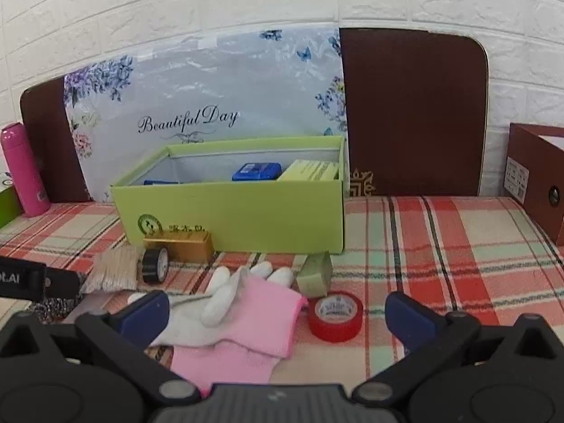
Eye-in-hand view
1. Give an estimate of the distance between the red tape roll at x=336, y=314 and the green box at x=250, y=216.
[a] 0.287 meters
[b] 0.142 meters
b
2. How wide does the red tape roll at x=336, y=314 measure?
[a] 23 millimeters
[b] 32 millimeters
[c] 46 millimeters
c
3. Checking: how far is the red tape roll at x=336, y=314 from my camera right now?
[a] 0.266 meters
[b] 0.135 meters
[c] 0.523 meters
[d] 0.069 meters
a
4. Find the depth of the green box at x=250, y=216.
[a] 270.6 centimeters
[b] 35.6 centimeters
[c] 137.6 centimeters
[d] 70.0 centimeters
b
